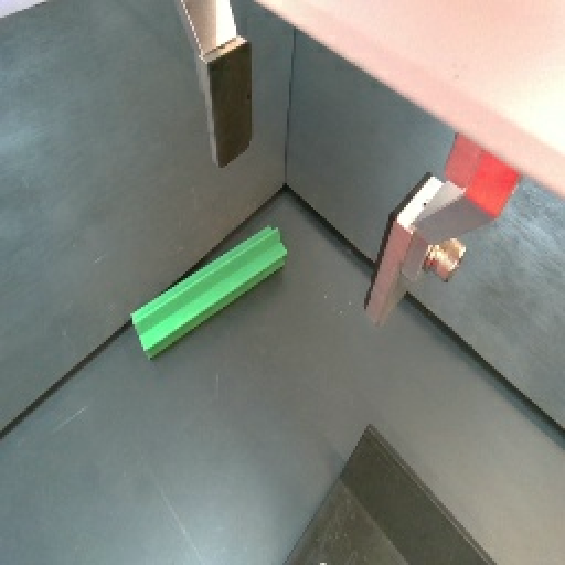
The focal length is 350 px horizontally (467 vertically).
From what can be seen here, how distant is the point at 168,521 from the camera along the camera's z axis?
0.831ft

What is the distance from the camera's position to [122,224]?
318mm

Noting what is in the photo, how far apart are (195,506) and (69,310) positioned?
166mm

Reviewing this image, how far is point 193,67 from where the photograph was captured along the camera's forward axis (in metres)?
0.346

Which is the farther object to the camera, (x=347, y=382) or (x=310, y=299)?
(x=310, y=299)

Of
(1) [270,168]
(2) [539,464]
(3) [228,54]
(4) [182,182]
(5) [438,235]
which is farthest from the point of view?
(1) [270,168]

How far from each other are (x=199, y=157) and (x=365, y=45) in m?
0.304

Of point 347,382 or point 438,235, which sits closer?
point 438,235

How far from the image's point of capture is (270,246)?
0.346m

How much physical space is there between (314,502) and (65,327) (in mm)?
235

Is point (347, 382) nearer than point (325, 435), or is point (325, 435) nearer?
point (325, 435)

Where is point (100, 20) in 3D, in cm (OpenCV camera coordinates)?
(-15.6, -17.6, 30.4)

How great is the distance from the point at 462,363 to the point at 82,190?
1.176 feet

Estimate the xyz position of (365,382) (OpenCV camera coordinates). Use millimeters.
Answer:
(79, 65, 304)

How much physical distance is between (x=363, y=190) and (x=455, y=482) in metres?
0.217

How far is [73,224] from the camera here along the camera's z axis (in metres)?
0.298

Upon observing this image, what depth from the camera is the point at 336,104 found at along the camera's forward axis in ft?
1.243

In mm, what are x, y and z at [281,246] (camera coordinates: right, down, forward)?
(6, -29, 347)

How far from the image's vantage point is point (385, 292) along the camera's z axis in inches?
5.11

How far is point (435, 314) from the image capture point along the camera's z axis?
1.059 ft

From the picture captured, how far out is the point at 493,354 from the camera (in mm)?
299

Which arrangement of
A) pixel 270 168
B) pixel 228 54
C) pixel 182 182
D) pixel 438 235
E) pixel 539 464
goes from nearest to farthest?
pixel 438 235 < pixel 228 54 < pixel 539 464 < pixel 182 182 < pixel 270 168

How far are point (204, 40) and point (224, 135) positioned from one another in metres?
0.033
